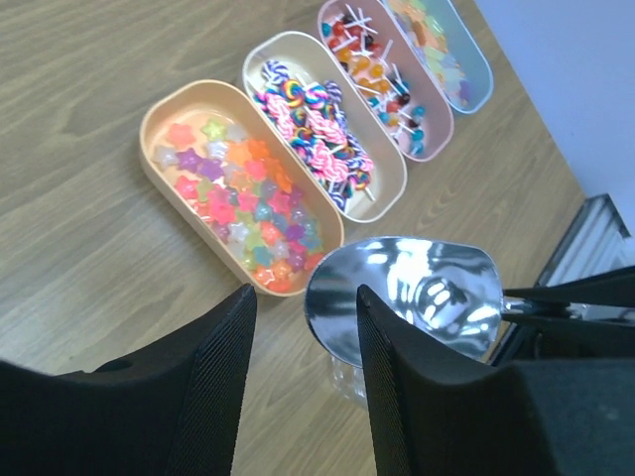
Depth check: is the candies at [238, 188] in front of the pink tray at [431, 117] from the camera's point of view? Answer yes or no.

Yes.

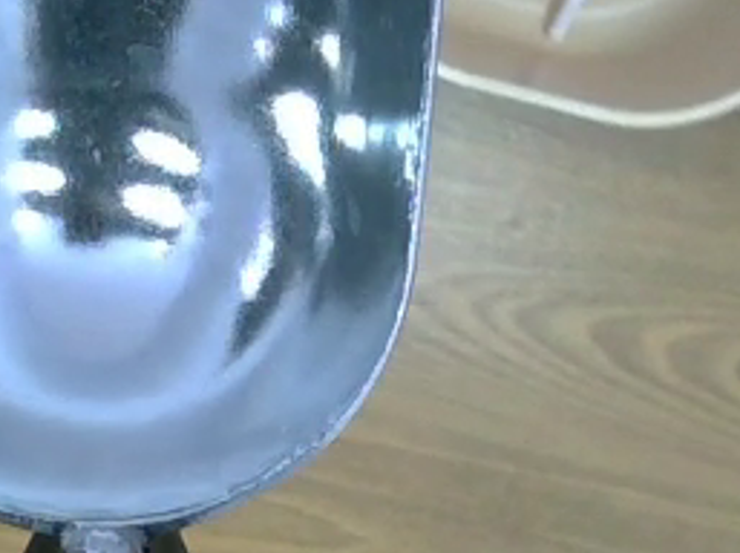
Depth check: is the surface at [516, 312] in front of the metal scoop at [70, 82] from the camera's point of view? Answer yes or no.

No.

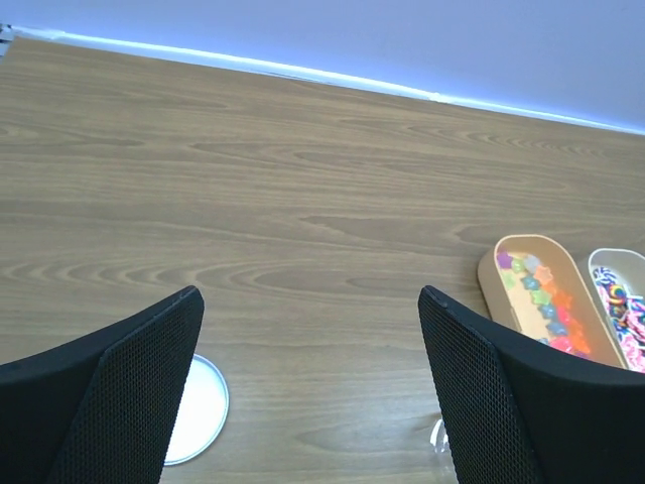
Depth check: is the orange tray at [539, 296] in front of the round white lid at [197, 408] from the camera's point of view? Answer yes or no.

No.

